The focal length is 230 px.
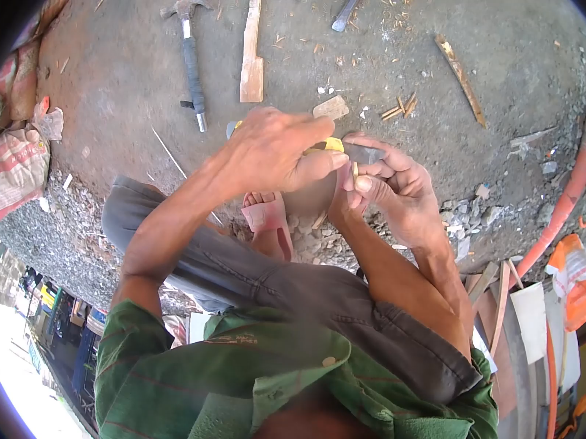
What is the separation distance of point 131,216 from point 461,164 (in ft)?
2.21

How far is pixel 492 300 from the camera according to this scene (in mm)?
740

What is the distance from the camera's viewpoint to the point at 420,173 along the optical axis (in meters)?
0.19

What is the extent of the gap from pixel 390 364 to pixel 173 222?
276 millimetres

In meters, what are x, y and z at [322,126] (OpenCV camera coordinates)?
(0.027, -0.087, 0.199)

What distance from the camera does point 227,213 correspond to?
2.039 ft

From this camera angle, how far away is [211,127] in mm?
425

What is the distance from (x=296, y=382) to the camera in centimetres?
11.5

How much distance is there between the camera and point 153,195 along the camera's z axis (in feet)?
1.06

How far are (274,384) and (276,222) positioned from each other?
1.501 feet

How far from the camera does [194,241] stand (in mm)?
326

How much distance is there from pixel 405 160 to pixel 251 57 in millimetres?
306

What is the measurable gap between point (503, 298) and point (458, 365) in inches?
37.39

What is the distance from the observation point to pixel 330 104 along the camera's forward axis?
0.37 metres

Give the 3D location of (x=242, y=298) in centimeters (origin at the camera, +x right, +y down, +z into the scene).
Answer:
(-7.7, 11.7, 31.6)

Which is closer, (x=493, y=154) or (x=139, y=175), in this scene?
(x=493, y=154)

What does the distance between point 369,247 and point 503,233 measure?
0.65 metres

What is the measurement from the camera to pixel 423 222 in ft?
0.64

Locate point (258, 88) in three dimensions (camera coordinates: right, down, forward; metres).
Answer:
(-0.065, -0.232, 0.350)
